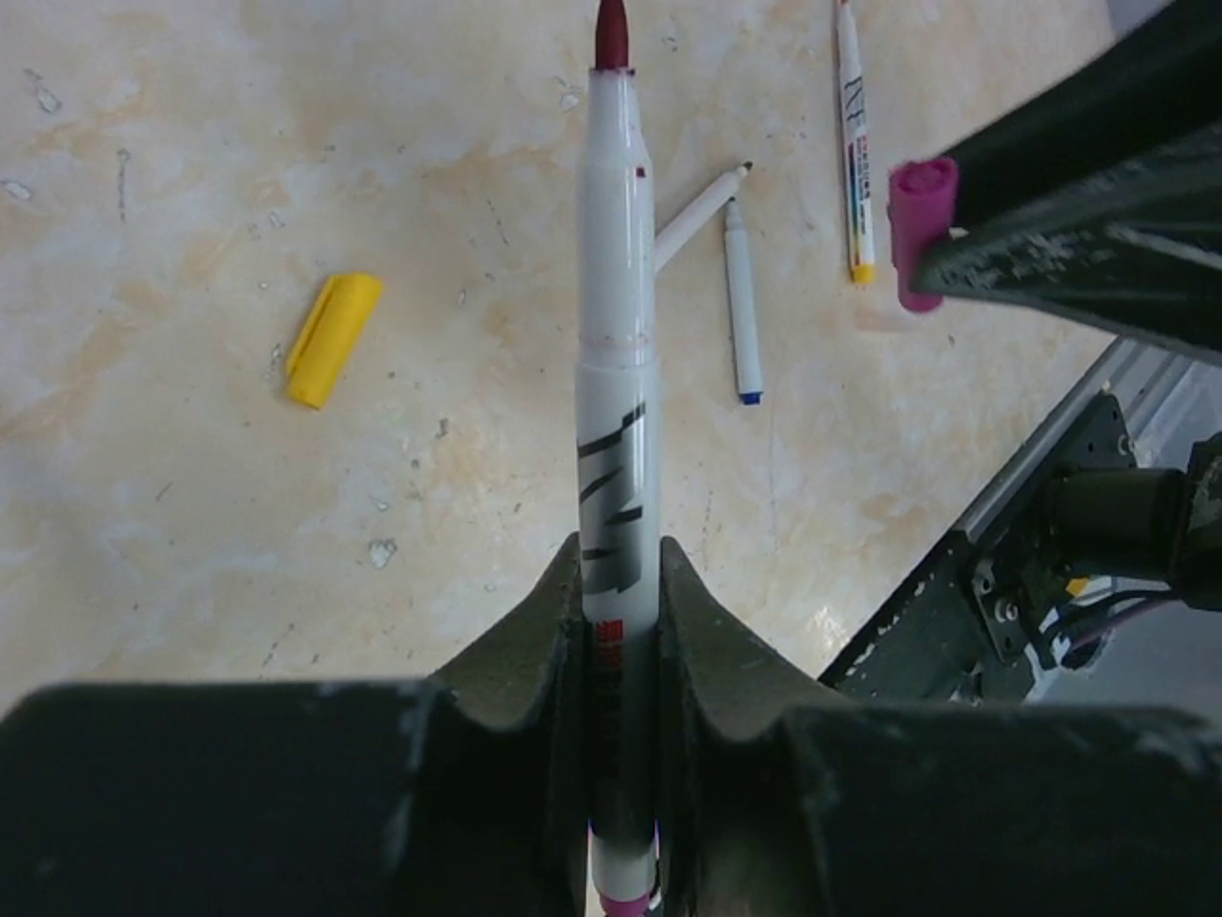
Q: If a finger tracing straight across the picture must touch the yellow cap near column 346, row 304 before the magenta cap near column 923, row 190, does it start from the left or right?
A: left
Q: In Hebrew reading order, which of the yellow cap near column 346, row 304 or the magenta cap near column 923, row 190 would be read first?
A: the magenta cap
